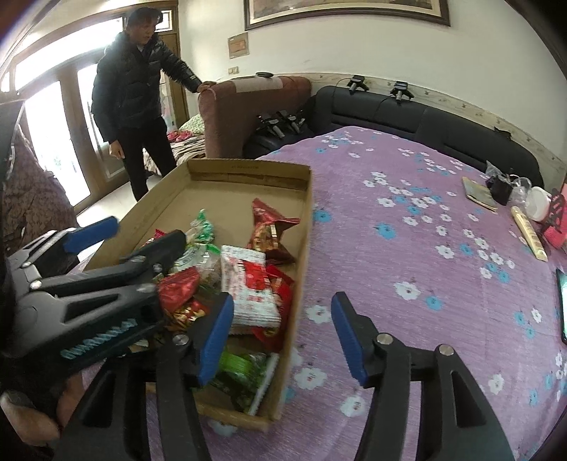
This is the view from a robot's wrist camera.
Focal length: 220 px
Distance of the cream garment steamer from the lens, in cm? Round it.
This image doesn't seem to have a cream garment steamer in it.
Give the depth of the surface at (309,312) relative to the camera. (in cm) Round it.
Close to 18 centimetres.
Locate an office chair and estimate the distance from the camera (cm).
I can't answer that: there isn't an office chair in the photo.
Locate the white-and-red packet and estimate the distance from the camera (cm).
(252,287), 15 centimetres
